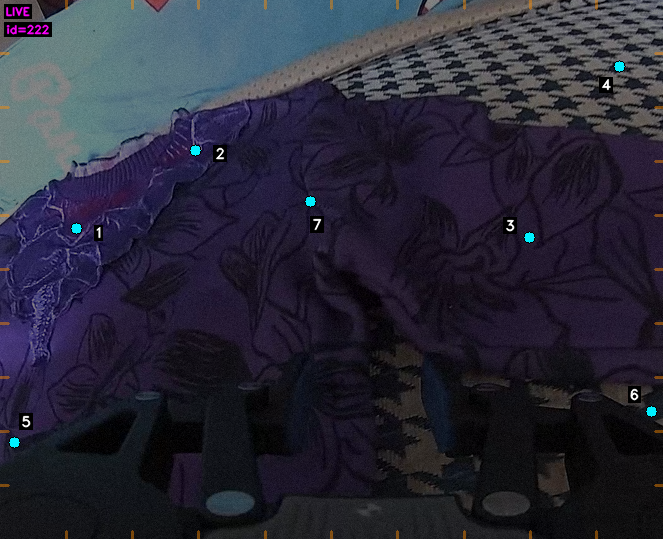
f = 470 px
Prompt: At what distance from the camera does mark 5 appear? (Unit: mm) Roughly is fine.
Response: roughly 234 mm

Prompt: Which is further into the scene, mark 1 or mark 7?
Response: mark 1

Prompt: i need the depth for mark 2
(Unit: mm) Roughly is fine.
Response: roughly 338 mm

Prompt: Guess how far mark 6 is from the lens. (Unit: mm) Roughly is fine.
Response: roughly 123 mm

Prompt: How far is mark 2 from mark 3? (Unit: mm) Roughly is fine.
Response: roughly 254 mm

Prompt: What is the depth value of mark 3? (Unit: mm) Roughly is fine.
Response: roughly 180 mm

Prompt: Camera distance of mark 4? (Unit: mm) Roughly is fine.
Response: roughly 232 mm

